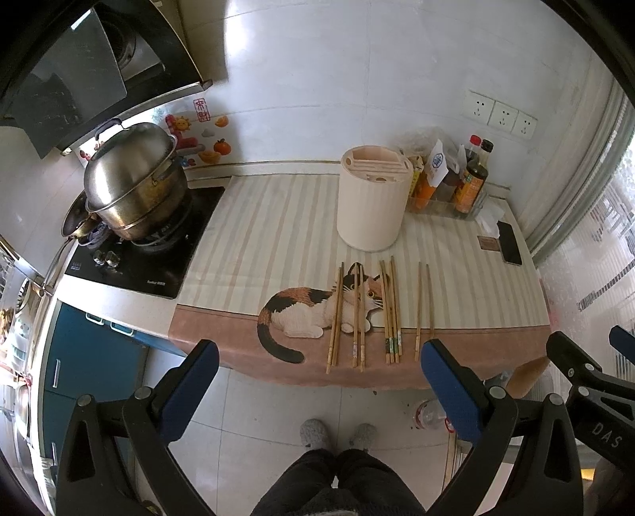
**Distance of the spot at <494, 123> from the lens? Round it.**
It's about 0.46 m away.

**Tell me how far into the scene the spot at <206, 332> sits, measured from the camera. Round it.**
About 0.48 m.

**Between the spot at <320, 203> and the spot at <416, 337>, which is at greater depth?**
Probably the spot at <320, 203>.

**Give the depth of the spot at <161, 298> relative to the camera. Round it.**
About 0.53 m from the camera.

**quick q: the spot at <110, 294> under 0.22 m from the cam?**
nope

